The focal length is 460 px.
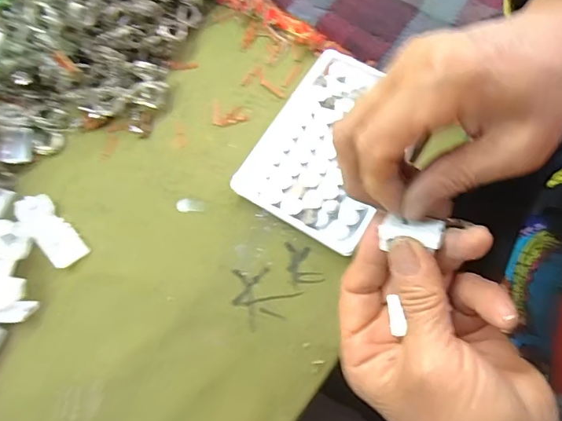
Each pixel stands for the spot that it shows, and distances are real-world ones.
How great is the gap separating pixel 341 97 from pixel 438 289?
176 millimetres

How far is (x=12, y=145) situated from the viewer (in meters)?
0.36

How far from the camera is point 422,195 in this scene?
20.0 centimetres

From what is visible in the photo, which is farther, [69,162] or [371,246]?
[69,162]

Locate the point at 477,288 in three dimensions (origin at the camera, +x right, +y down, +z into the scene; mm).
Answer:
(92, 36, 211)

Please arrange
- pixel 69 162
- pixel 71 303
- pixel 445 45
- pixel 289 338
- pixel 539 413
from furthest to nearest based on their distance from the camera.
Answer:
1. pixel 69 162
2. pixel 71 303
3. pixel 289 338
4. pixel 539 413
5. pixel 445 45

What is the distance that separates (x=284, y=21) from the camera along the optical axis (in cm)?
36.2

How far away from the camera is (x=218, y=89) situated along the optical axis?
1.193 feet

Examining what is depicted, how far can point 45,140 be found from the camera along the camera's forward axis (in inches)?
14.58

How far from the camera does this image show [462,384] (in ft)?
0.60

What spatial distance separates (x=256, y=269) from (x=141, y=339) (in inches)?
3.27

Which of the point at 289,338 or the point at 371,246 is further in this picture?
the point at 289,338

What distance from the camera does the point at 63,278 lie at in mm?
336

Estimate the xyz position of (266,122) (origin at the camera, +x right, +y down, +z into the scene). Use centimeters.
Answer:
(-1.0, -6.6, 34.7)

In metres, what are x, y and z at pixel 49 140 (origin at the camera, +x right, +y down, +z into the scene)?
(-0.174, -0.054, 0.371)

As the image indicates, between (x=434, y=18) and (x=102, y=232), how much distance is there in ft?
0.94

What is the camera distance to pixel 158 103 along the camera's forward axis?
0.36 meters

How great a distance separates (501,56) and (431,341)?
0.387ft

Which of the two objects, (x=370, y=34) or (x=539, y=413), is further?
(x=370, y=34)

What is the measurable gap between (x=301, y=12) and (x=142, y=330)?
0.834ft

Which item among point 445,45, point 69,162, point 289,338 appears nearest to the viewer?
point 445,45

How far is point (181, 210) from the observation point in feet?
1.10

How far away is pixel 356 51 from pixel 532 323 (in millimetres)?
258
